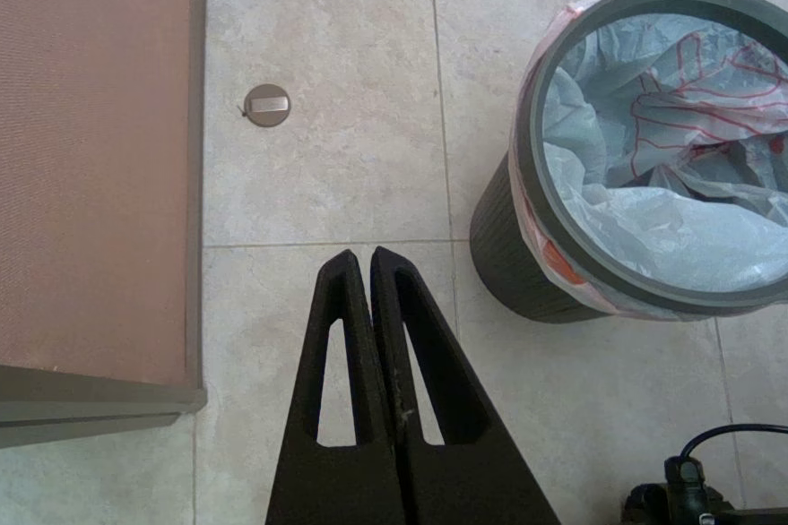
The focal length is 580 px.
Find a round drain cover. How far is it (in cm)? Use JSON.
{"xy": [267, 100], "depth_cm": 72.9}
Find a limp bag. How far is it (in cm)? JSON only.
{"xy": [689, 150], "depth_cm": 50.8}
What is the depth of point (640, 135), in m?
0.521
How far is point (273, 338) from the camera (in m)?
0.677
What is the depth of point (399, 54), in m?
0.737
